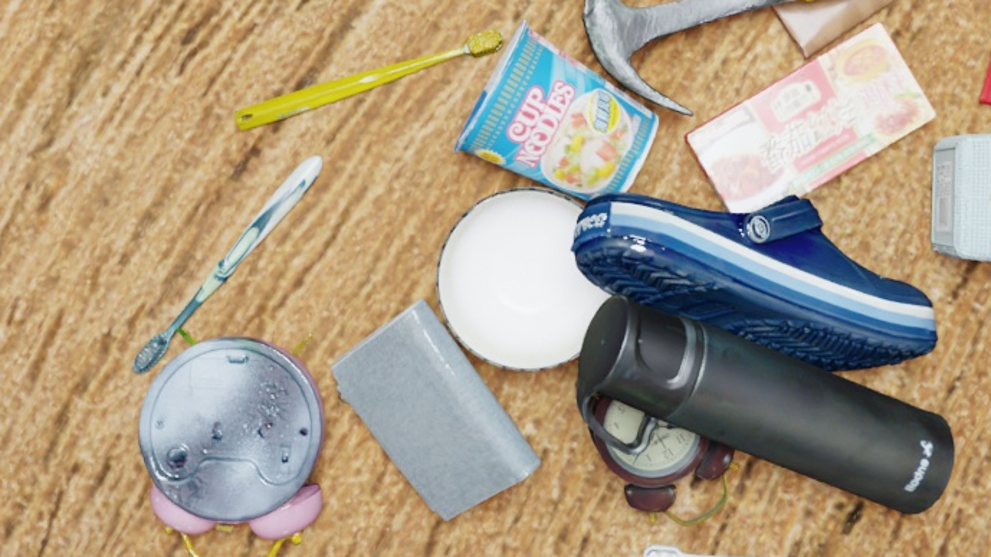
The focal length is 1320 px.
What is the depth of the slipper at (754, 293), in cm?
83.4
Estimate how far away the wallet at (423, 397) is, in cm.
86.0
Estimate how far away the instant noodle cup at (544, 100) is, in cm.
86.0
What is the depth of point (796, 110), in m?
0.875
